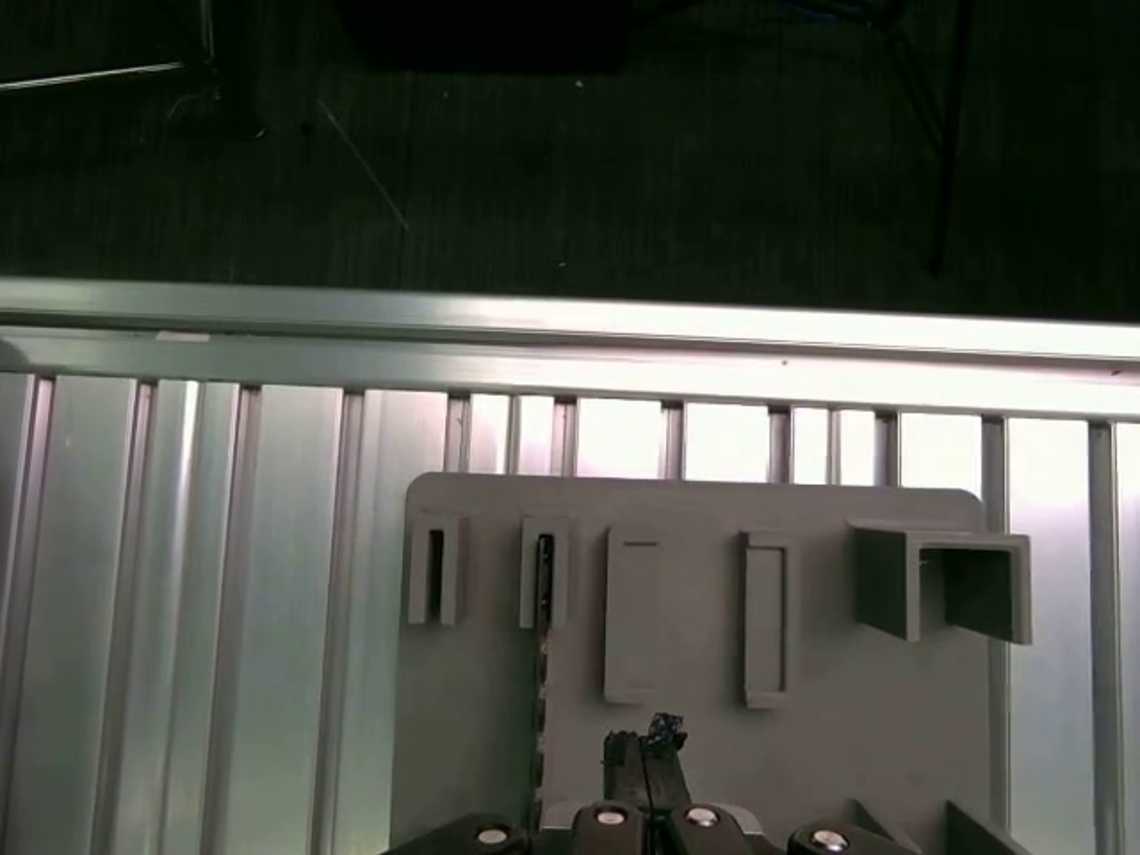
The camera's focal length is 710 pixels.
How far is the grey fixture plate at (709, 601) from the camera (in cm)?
25.2
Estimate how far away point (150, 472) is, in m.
0.26
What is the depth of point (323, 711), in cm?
25.2
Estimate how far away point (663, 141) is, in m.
1.10
